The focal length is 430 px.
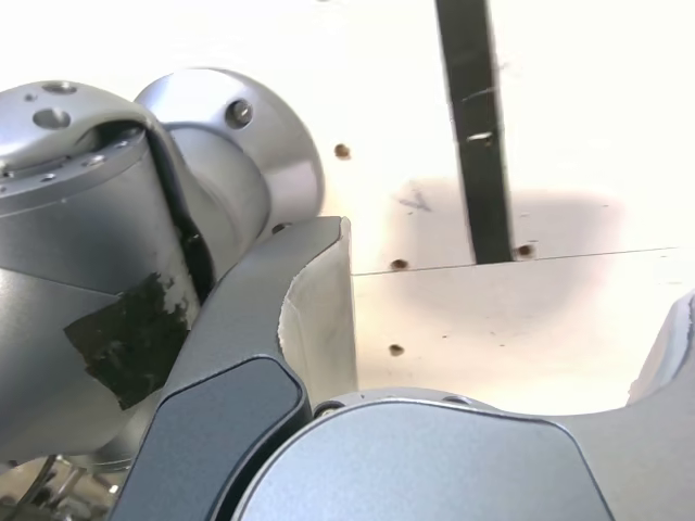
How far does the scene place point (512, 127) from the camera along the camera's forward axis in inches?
7.08

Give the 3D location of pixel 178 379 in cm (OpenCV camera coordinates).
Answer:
(-2.9, 2.1, 7.3)

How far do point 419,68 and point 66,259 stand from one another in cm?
14.6

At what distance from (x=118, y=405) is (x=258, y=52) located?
15.1cm

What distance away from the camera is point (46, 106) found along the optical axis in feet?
0.37

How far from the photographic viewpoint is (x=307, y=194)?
0.688ft

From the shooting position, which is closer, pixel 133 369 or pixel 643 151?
pixel 133 369

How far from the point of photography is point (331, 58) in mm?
180

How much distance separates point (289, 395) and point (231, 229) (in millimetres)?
113

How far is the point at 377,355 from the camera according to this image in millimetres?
279

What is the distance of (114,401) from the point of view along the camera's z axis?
13.4 centimetres

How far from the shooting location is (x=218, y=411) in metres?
0.07

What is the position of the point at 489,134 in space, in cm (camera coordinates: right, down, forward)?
(6.3, -5.5, 18.4)

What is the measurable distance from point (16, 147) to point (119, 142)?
0.02m

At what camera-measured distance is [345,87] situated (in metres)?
0.18

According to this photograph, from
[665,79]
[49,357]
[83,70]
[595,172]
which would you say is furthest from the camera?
[83,70]

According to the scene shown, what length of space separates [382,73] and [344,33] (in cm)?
2.2

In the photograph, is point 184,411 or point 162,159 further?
point 162,159

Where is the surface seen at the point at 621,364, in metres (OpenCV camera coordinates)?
(0.159, 0.059, 0.240)

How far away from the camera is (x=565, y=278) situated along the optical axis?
21.6 cm

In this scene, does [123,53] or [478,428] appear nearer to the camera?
[478,428]

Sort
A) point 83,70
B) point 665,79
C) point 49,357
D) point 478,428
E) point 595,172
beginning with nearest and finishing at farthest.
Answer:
1. point 478,428
2. point 49,357
3. point 665,79
4. point 595,172
5. point 83,70

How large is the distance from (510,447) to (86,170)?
11.3 cm
